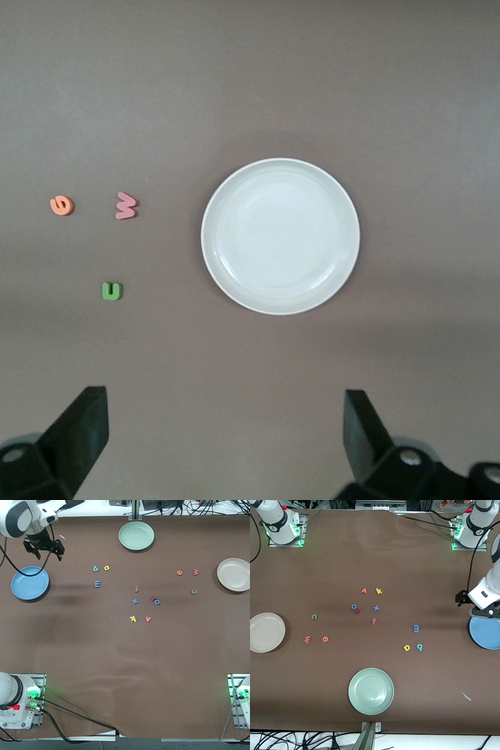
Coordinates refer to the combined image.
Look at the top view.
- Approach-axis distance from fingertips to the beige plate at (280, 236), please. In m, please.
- about 0.366 meters
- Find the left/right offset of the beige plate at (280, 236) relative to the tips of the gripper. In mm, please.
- right: 47 millimeters
